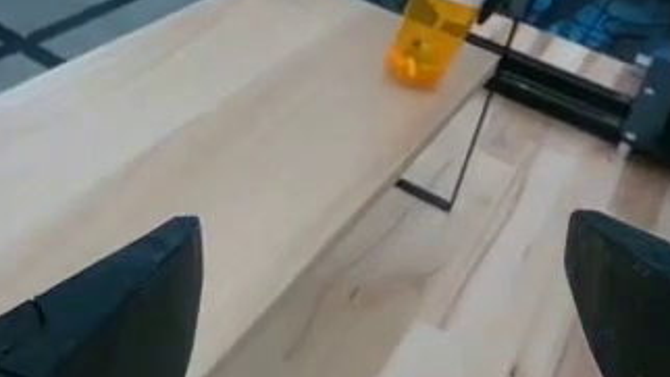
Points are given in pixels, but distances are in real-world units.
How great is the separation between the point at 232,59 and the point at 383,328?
20.7 centimetres

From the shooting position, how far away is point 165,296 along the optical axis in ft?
0.286

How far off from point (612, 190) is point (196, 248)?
1.946ft

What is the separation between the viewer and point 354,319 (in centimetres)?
46.9

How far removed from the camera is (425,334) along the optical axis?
0.470m

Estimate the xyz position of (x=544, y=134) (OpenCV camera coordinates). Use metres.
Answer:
(0.210, -0.056, 0.680)

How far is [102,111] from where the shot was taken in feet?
1.167

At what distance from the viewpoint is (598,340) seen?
3.92 inches

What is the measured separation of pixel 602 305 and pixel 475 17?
0.320 m

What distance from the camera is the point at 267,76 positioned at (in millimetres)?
409

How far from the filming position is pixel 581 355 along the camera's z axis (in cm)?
47.9

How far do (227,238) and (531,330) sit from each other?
27.4 cm

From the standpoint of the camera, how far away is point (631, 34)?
2586mm

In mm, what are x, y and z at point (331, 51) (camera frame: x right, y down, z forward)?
(-2, -92, 443)

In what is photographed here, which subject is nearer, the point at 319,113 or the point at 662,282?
the point at 662,282

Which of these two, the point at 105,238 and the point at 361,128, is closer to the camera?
the point at 105,238

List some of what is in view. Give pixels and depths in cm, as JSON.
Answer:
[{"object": "orange bottle", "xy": [435, 26], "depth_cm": 39.1}]

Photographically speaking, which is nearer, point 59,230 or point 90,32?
point 59,230
